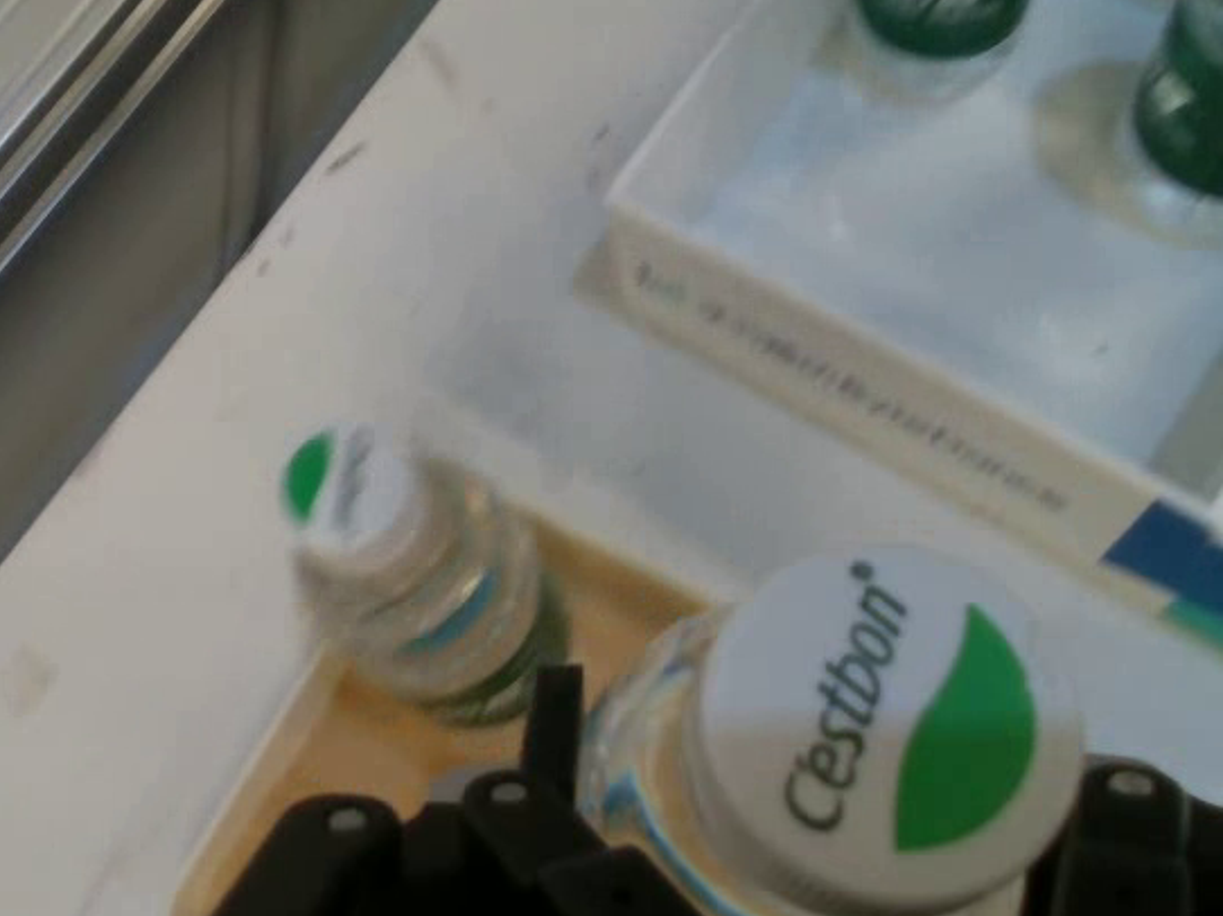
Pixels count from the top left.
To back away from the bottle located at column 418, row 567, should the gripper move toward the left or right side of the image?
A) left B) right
B) right
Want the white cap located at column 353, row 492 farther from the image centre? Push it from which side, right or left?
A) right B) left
A) right
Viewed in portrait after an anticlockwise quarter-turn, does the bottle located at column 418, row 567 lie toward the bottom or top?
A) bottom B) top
A) bottom
